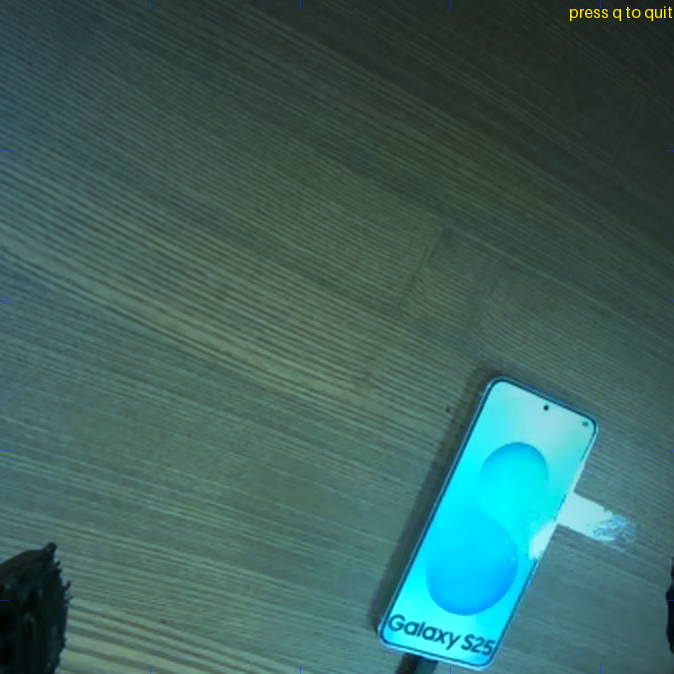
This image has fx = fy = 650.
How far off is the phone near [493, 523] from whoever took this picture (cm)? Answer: Roughly 33.1 centimeters
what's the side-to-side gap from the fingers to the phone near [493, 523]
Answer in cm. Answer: Right 5.8 centimeters
